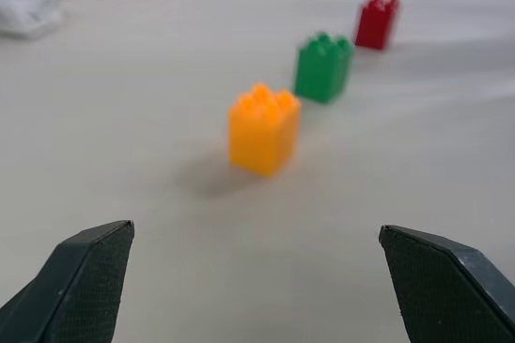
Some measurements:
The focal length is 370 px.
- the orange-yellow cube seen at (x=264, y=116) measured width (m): 0.043
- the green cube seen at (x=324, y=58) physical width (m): 0.040
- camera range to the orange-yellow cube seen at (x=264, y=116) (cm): 20.3
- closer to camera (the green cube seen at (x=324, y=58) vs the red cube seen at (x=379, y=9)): green cube
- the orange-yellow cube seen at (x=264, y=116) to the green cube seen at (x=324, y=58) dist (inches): 4.0
